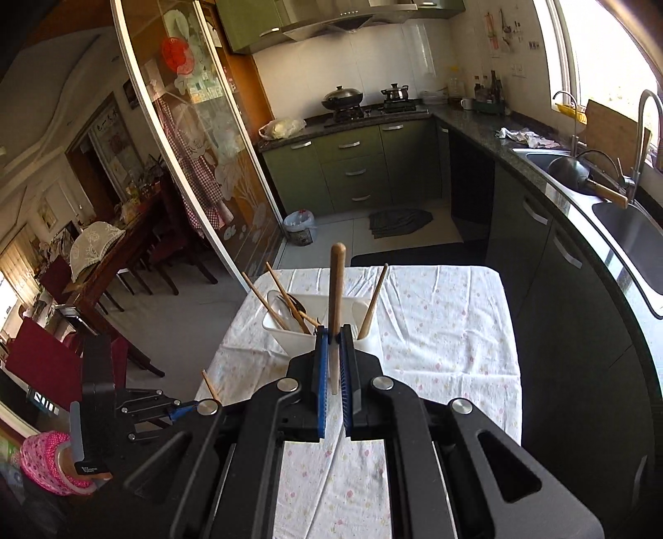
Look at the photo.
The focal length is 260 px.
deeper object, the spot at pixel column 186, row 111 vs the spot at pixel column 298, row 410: The spot at pixel column 186, row 111.
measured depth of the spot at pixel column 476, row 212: 1.138m.
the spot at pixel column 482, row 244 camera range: 1.133m.
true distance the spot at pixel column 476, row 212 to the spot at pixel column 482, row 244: 0.168m.
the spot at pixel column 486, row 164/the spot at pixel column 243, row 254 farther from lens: The spot at pixel column 243, row 254.
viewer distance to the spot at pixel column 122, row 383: 0.919m.
